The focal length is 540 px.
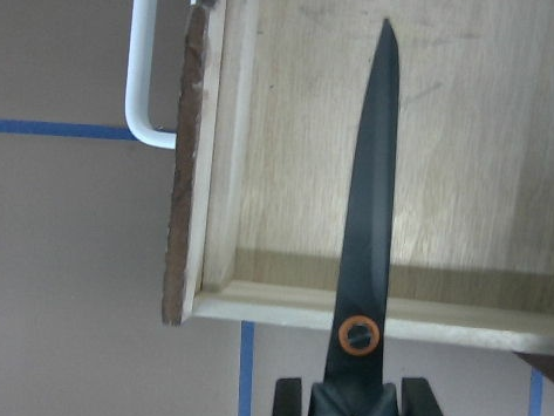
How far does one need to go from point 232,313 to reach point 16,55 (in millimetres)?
279

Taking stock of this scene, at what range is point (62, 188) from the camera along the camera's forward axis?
0.421 meters

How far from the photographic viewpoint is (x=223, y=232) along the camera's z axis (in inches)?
11.31

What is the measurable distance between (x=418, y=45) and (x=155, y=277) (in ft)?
0.851

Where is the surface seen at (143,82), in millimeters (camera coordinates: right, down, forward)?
(-67, -63, 279)

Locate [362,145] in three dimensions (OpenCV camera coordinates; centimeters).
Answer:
(2.3, -1.7, 14.3)

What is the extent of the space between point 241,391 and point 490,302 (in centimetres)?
22.0

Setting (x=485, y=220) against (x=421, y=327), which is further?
(x=485, y=220)

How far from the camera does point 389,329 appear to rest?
0.257 metres

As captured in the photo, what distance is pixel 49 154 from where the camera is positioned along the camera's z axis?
419 mm

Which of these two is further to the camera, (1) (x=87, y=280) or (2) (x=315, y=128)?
(1) (x=87, y=280)

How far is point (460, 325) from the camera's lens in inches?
10.15

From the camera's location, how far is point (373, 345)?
0.139 m

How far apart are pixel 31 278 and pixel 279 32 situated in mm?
271

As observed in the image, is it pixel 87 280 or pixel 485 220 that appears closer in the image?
pixel 485 220

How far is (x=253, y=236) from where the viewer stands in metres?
0.311

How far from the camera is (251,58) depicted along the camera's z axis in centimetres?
29.8

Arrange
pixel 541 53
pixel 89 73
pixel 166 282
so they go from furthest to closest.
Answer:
pixel 89 73
pixel 541 53
pixel 166 282

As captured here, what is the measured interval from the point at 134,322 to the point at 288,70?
23.8cm

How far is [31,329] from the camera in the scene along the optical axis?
42.8cm

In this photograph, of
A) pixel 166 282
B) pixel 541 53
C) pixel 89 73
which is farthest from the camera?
pixel 89 73

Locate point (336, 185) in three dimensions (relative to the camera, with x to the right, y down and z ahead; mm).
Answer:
(34, -13, 305)
